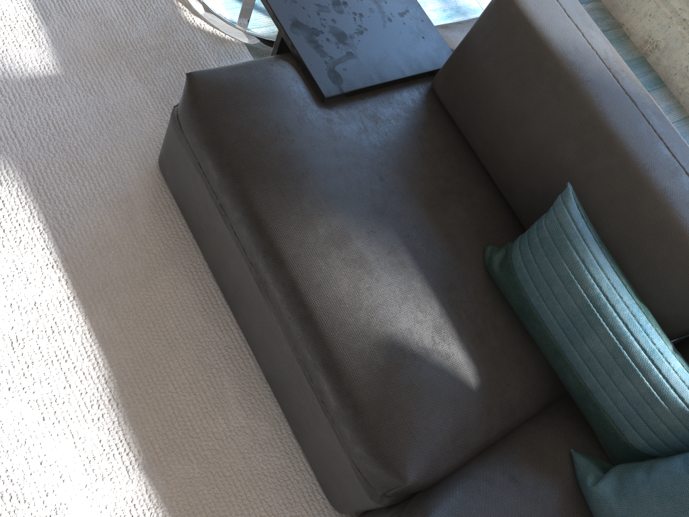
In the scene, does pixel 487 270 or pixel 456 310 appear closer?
pixel 456 310

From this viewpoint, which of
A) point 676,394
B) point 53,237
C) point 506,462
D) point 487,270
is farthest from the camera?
point 53,237

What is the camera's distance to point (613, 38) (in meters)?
2.52

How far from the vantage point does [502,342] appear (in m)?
1.21

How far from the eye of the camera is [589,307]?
3.63ft

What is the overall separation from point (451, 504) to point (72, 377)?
0.82 meters

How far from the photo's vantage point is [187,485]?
1255 mm

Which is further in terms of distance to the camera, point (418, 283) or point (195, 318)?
point (195, 318)

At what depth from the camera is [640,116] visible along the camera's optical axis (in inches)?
46.4

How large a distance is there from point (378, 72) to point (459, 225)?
1.37 feet

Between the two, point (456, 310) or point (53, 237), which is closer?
point (456, 310)

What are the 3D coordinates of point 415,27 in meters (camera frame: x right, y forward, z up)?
(0.18, 1.52, 0.59)

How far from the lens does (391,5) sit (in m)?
1.53

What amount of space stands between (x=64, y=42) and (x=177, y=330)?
0.86 meters

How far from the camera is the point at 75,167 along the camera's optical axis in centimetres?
147

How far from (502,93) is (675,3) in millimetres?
1613

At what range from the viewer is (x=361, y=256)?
1.18 m

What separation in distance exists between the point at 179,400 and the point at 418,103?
2.91 ft

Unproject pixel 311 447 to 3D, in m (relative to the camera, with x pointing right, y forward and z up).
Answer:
(-0.07, 1.30, -0.41)

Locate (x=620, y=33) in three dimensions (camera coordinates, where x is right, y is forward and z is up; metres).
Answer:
(1.18, 2.56, 0.97)

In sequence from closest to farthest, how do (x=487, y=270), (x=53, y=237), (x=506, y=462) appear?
(x=506, y=462) → (x=487, y=270) → (x=53, y=237)

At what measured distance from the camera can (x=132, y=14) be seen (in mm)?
1730

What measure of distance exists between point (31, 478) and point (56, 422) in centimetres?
11
